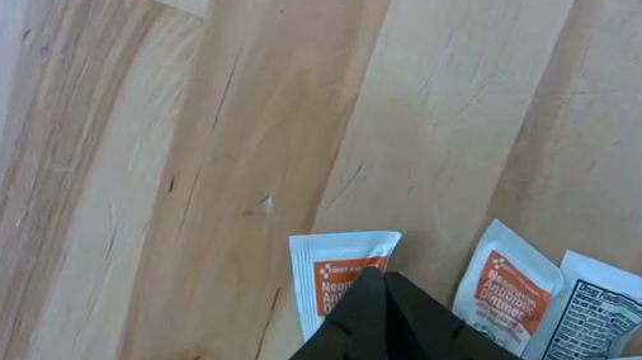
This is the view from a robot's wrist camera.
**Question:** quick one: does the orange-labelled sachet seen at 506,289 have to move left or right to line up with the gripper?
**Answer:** left

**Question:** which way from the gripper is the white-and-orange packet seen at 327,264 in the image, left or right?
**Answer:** left

